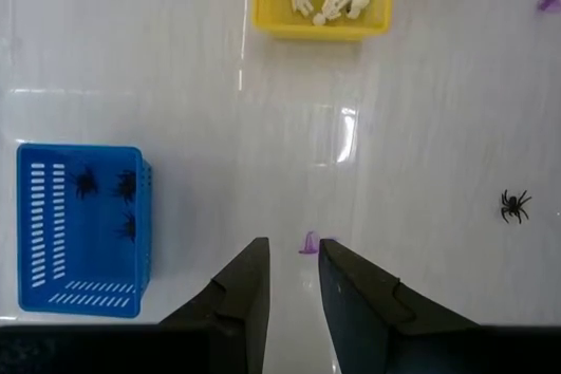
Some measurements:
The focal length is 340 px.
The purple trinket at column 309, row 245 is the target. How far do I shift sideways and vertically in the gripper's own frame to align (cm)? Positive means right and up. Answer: (3.4, -11.2)
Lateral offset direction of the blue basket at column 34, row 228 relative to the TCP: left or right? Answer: left
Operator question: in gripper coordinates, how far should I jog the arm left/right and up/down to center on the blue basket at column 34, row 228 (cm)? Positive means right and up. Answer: (-22.5, -8.3)
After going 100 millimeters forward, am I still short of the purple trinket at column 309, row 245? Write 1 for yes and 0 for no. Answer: 1
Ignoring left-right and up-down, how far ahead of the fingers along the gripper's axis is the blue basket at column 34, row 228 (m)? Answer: 0.188
